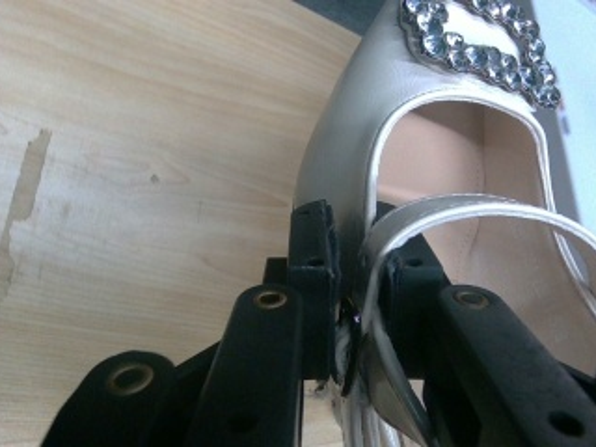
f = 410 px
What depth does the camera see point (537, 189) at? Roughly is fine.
about 6 in

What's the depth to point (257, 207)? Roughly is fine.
about 11 in

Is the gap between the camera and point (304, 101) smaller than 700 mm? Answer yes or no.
yes

